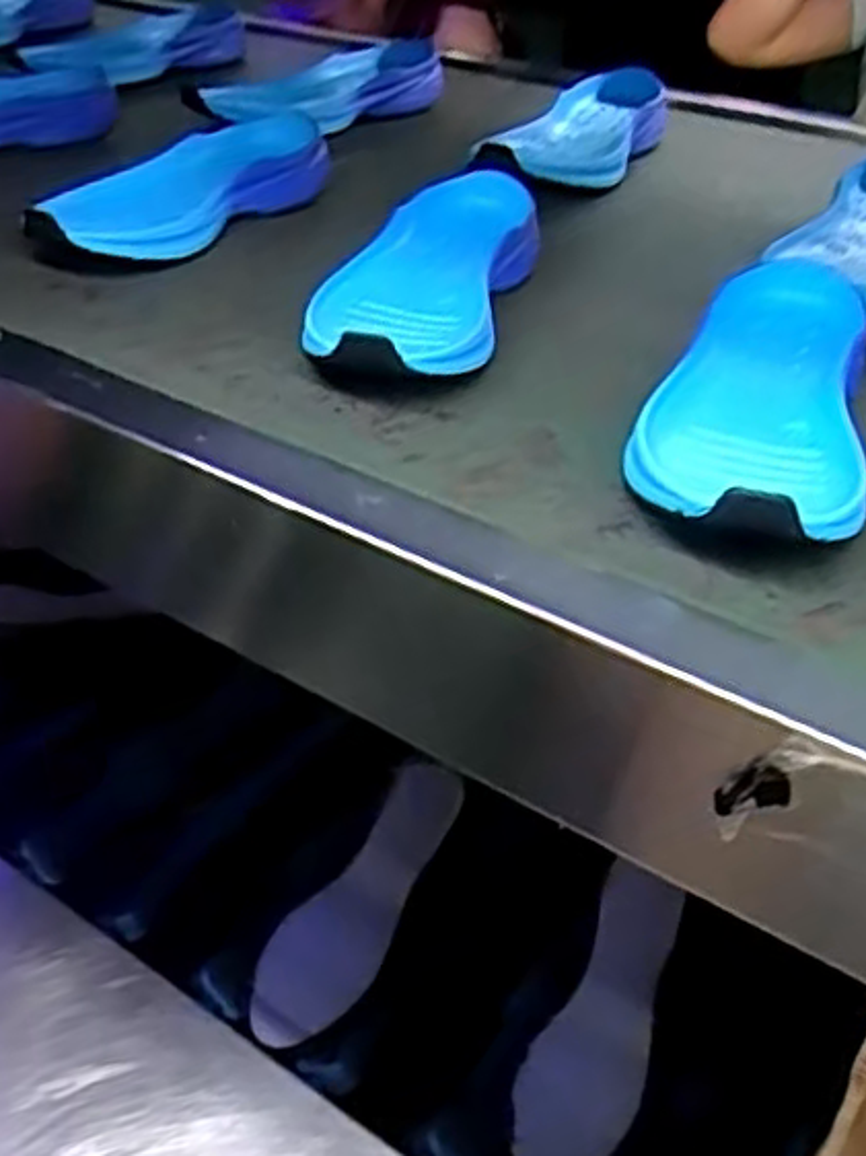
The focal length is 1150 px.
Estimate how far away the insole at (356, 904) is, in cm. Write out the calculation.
Edge pixels: (457, 778), (259, 1040)
Real size ≈ 23.5 cm
Size in the image = sqrt((457 - 259)^2 + (1040 - 778)^2) = 328 px
Depth = focal length * real size / size in the image = 1150 * 23.5 / 328 = 82.4 cm
